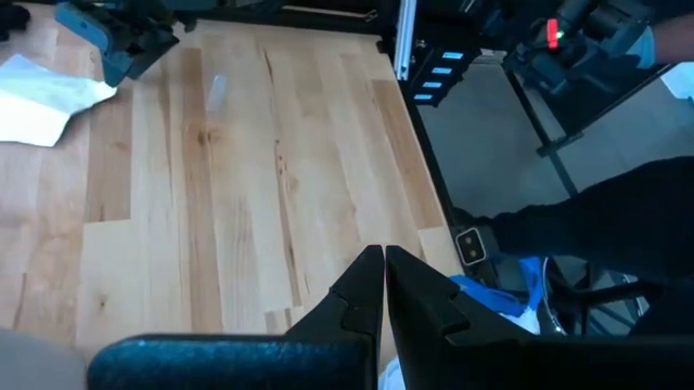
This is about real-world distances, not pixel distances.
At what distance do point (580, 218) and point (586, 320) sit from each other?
1.913 feet

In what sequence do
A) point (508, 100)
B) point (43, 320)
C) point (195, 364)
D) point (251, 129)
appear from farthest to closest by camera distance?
point (508, 100) > point (251, 129) > point (43, 320) > point (195, 364)

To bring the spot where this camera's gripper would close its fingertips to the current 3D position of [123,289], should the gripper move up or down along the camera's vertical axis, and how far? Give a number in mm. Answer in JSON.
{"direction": "down", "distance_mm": 75}

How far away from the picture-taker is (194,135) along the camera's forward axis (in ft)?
1.49

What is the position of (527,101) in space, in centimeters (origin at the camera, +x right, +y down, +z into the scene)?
(104.3, -56.5, 204.0)

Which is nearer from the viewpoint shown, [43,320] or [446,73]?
[43,320]

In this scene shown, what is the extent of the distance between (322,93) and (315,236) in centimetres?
23.6

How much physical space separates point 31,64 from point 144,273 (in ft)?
1.00

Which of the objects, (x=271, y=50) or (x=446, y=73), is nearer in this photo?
(x=271, y=50)

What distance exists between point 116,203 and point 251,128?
186 mm

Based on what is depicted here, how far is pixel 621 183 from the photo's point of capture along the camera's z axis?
802 millimetres

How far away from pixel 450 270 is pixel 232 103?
1.253 feet

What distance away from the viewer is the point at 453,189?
1605 millimetres

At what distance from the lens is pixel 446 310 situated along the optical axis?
0.211 ft

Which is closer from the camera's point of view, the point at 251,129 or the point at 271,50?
the point at 251,129

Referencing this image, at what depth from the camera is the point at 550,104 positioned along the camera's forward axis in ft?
6.63

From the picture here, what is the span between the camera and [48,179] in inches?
14.90

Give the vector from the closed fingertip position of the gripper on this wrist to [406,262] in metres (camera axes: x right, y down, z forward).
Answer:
(0.004, -0.003, -0.020)

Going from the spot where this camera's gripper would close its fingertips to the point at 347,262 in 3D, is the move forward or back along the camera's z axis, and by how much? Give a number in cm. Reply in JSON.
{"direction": "forward", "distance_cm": 33.3}

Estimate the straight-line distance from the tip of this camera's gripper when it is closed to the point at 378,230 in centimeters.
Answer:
36.8

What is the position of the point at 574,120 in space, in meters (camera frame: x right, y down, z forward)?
(1.235, -0.424, 1.911)

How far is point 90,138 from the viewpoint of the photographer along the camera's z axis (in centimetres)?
41.1

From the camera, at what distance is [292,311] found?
0.40m

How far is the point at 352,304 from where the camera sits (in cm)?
6.6

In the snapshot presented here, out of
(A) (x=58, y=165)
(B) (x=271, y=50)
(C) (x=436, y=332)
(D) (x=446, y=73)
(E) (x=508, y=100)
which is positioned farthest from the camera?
(E) (x=508, y=100)

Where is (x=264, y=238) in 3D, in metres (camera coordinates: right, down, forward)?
(-0.103, 0.049, 0.423)

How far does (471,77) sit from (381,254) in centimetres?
214.8
